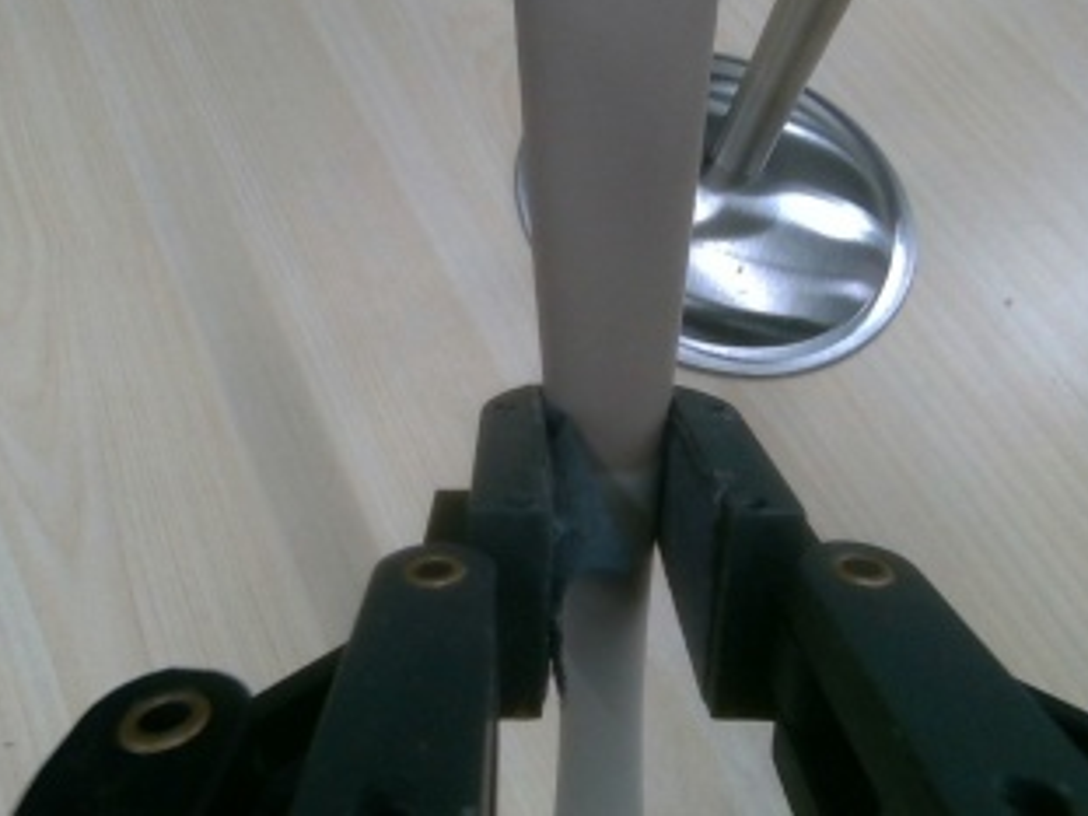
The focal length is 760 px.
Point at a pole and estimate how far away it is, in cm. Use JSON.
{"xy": [774, 71], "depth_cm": 23.2}
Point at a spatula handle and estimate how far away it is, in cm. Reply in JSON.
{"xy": [613, 201], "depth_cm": 7.0}
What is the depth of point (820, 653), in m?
0.06
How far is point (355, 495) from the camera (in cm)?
21.7
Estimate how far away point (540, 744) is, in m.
0.20
